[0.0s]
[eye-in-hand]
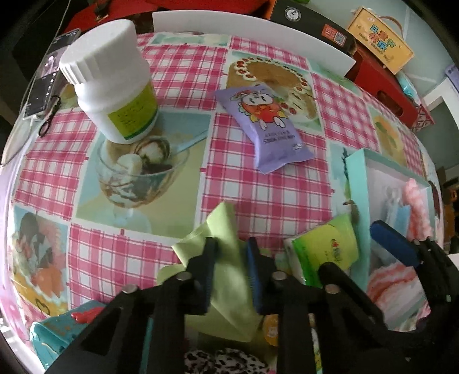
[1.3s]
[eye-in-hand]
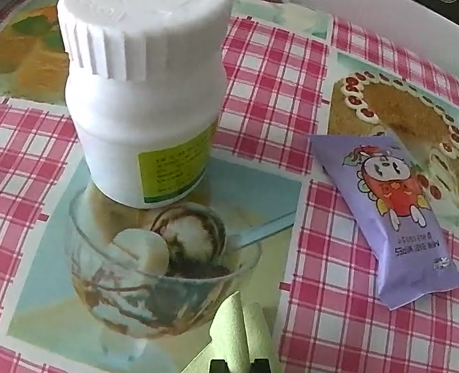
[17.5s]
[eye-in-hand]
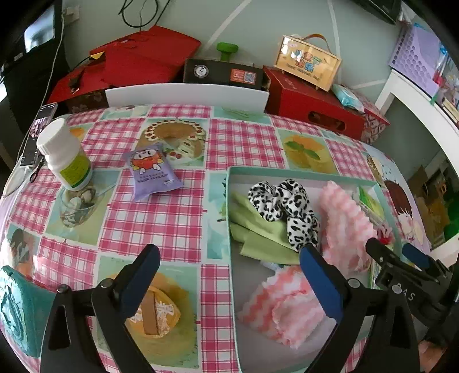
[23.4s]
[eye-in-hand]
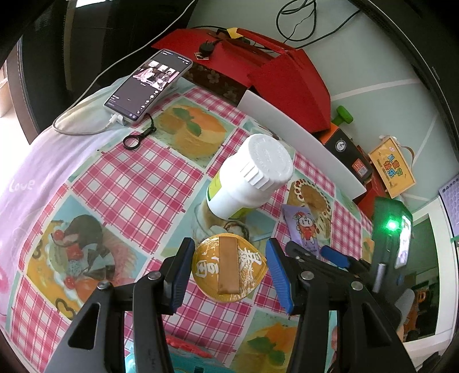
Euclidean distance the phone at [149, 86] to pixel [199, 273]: 27.3 centimetres
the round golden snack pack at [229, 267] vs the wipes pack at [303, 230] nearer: the round golden snack pack
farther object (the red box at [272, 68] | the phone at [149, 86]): the red box
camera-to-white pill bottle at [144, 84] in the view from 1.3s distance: 9.8 centimetres
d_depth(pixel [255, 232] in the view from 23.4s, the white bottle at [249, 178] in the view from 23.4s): 8.4 centimetres
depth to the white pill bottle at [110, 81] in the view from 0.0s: 6.7 centimetres
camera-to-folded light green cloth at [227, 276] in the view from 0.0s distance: 11.0 centimetres
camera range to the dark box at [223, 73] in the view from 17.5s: 31.7 centimetres
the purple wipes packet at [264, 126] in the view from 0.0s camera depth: 13.9 centimetres
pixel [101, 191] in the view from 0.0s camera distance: 12.4 centimetres
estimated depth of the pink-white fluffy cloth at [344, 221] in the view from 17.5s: 17.2 centimetres
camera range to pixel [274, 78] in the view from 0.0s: 17.8 centimetres
